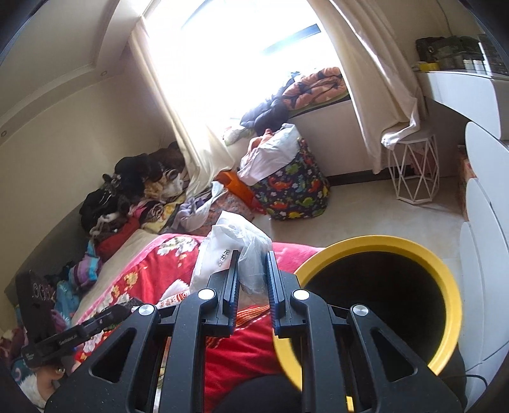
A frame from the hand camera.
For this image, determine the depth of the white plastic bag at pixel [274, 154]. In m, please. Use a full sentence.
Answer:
Relative to the camera, the white plastic bag at pixel [274, 154] sits at a depth of 1.132m.
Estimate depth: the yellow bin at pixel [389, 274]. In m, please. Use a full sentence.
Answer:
The yellow bin at pixel [389, 274] is at a depth of 0.265m.
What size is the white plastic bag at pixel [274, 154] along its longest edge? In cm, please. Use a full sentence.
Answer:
The estimate for the length of the white plastic bag at pixel [274, 154] is 49.3cm.
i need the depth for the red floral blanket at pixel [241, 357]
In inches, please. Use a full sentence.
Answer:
The estimated depth of the red floral blanket at pixel [241, 357] from the camera is 9.6in.
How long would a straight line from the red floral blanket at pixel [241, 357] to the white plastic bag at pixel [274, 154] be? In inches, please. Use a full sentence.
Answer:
The red floral blanket at pixel [241, 357] and the white plastic bag at pixel [274, 154] sit about 41.8in from each other.
